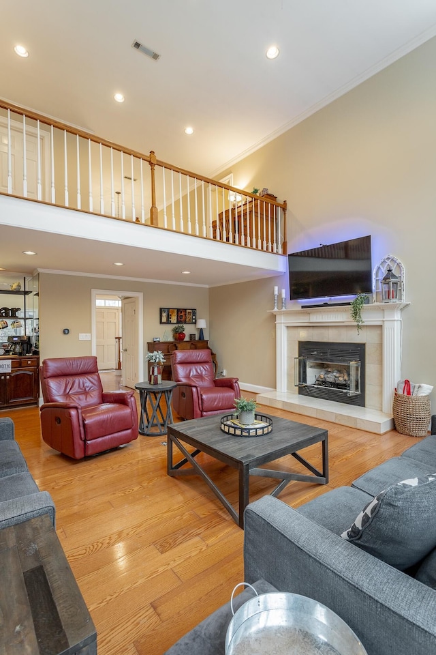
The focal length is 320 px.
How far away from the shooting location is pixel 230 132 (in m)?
6.21

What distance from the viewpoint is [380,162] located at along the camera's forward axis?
181 inches

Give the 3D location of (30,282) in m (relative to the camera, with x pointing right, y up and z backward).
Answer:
(-3.70, 0.88, -6.27)

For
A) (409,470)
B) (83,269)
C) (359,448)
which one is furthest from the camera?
(83,269)

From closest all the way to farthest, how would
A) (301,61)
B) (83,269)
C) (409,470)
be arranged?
(409,470)
(301,61)
(83,269)

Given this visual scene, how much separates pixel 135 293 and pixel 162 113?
3420mm

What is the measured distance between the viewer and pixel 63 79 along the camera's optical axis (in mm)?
4852

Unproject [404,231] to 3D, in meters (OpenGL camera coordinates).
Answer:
(2.55, 1.31, -4.35)

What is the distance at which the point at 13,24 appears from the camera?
3971 millimetres

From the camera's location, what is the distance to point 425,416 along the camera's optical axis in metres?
3.95

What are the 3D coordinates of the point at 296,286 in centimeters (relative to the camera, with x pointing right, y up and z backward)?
(140, 73, -565)

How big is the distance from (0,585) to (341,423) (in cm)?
427

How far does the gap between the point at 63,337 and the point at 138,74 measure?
4529mm

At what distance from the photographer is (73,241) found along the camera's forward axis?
12.7 ft

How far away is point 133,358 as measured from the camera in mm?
7230

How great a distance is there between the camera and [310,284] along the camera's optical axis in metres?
5.42

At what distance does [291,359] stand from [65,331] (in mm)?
4266

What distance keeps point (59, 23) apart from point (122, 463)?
5.29 meters

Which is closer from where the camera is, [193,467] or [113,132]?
[193,467]

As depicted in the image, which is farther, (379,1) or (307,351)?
(307,351)

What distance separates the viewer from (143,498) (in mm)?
2531

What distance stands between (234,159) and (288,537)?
24.4 feet

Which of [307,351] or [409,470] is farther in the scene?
[307,351]
